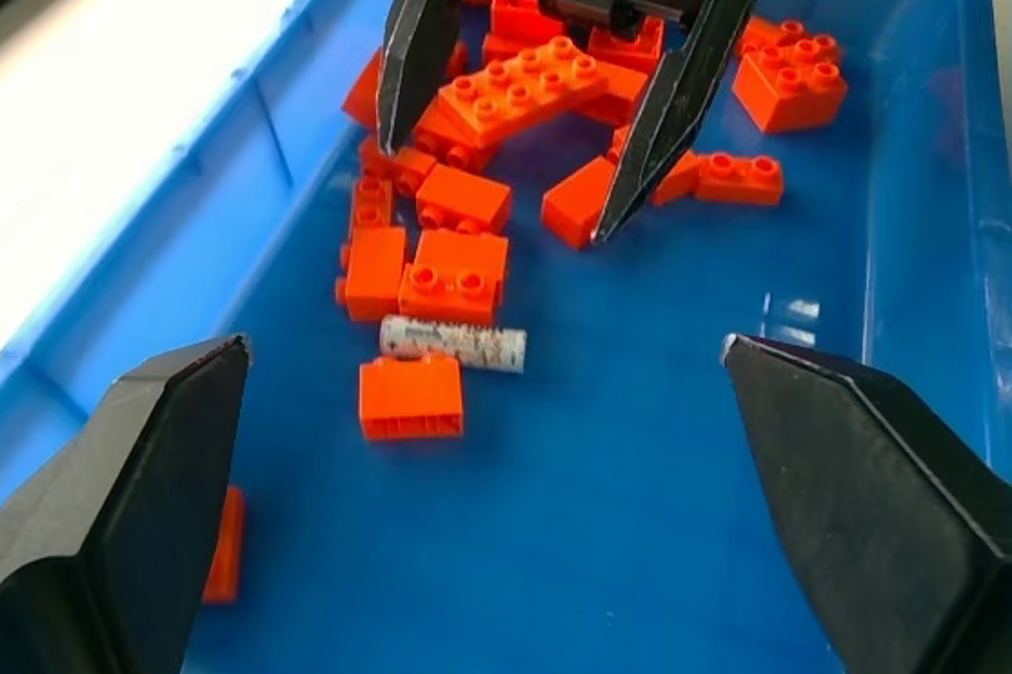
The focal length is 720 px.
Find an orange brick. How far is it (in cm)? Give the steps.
Position in the image: (407, 398)
Edges: (360, 399), (459, 394)
Span in the image = sqrt((459 - 360)^2 + (399 - 394)^2) = 99 px
Real span: about 2.9 cm
Depth = focal length * real span / span in the image = 720 * 2.9 / 99 = 21.1 cm
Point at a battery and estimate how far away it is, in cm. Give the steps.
Position in the image: (404, 338)
Edges: (379, 335), (524, 352)
Span in the image = sqrt((524 - 379)^2 + (352 - 335)^2) = 146 px
Real span: about 4.4 cm
Depth = focal length * real span / span in the image = 720 * 4.4 / 146 = 21.7 cm
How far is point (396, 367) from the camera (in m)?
0.21
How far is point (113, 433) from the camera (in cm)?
7.0
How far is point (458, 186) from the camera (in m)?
0.25
